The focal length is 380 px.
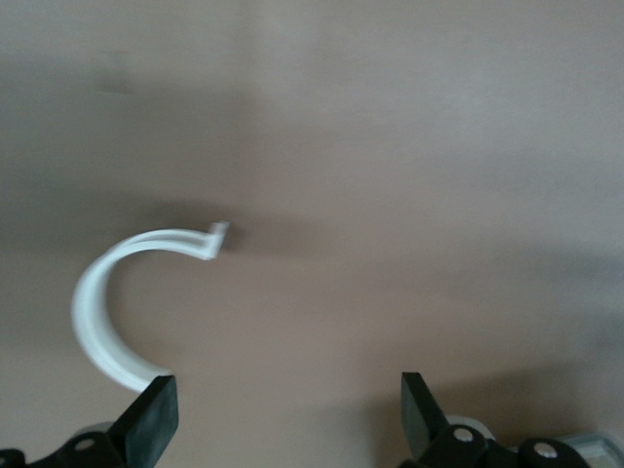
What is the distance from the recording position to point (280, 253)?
1.098 ft

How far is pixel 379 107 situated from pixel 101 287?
282 mm

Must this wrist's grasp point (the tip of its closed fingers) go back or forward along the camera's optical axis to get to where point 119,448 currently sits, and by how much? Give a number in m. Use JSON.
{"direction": "back", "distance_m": 0.054}

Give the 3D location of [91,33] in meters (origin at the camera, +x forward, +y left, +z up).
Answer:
(0.265, 0.158, 0.145)

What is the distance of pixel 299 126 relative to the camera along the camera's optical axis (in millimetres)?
296

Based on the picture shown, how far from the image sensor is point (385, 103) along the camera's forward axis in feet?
0.96

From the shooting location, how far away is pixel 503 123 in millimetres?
304

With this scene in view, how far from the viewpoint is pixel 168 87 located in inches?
11.04

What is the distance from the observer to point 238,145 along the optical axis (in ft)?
0.98

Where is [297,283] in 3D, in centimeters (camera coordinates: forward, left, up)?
(34.6, 1.6, -4.1)

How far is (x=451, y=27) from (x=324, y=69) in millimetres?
99

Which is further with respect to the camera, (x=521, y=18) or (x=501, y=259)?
(x=501, y=259)

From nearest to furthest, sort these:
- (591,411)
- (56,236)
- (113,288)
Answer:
(56,236) < (113,288) < (591,411)

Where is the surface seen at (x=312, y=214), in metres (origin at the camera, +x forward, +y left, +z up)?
(0.323, 0.002, 0.021)

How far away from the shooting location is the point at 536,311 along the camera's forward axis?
37.3 centimetres

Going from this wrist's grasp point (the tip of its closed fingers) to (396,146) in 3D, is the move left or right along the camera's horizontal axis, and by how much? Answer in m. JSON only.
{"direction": "right", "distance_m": 0.076}

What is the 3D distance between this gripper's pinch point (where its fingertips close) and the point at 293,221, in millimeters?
178

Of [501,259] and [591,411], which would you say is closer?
[501,259]

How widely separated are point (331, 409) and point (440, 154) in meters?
0.28

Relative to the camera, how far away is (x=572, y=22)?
28.0 centimetres

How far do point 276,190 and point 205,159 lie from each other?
0.06m

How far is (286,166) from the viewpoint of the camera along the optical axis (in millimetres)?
307

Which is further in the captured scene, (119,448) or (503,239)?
(503,239)

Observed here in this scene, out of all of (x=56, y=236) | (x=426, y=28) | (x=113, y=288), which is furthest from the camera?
(x=113, y=288)

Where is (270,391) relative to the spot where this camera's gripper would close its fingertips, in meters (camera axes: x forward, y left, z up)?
(0.227, 0.036, -0.097)

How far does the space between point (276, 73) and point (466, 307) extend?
273 mm

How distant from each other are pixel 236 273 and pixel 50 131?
0.18 meters
